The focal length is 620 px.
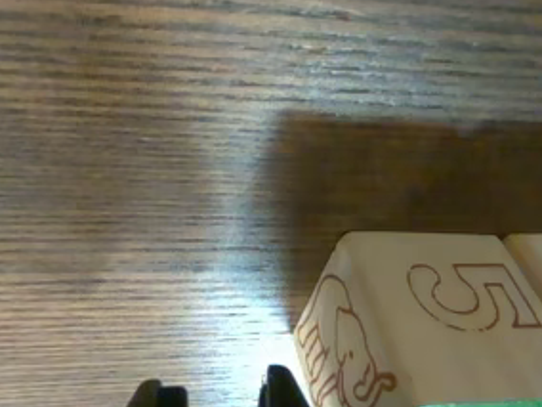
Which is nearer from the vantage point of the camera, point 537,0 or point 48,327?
point 537,0

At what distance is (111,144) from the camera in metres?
0.079

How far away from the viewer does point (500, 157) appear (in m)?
0.098

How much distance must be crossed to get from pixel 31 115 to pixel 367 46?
0.139 feet

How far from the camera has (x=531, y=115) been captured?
0.306 ft

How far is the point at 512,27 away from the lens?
0.081m

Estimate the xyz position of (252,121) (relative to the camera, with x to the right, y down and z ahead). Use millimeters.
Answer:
(-3, -11, 82)

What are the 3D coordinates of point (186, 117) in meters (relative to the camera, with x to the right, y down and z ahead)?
(-0.011, -0.011, 0.079)

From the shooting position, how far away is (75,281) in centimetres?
9.6

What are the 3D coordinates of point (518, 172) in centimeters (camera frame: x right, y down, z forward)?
(3.8, -0.5, 10.1)

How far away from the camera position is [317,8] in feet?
0.239

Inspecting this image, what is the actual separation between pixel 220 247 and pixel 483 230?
0.046 metres

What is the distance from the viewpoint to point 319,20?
0.074 m

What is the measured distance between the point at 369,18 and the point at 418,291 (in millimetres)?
42

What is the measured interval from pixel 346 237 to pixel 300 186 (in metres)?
0.014

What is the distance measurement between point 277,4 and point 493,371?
5.7 cm

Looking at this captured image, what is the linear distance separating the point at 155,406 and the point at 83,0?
0.052m

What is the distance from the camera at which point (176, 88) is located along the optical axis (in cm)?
7.6

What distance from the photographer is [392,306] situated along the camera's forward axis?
0.092 metres

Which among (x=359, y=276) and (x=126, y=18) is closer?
(x=126, y=18)
